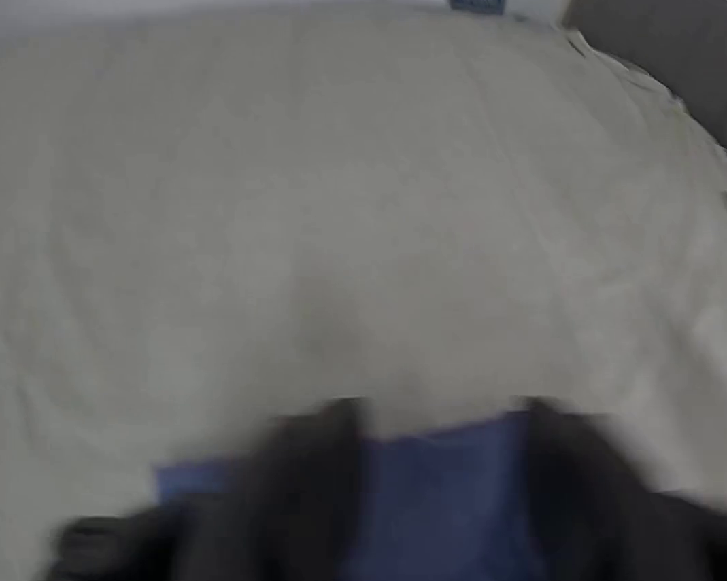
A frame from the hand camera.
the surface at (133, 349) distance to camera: 25.9cm
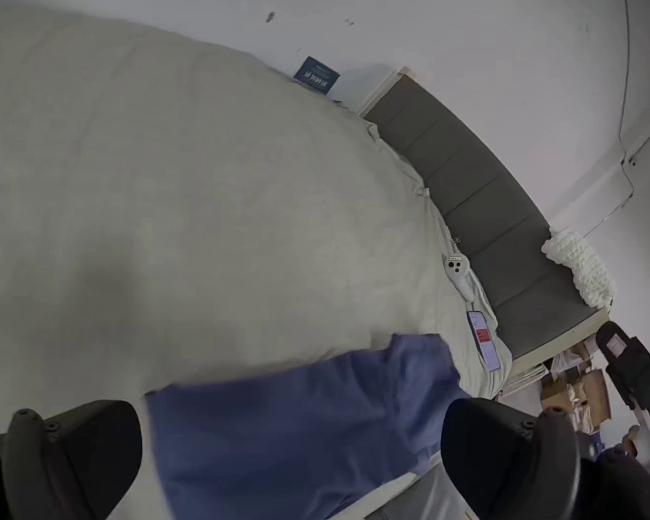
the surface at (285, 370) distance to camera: 23.7cm
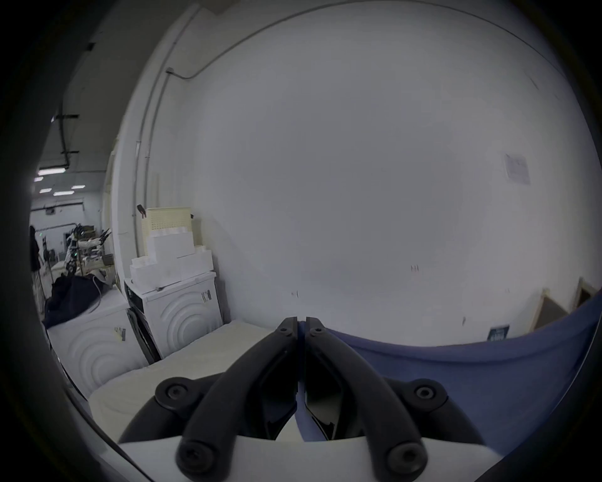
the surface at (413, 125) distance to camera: 61.5cm
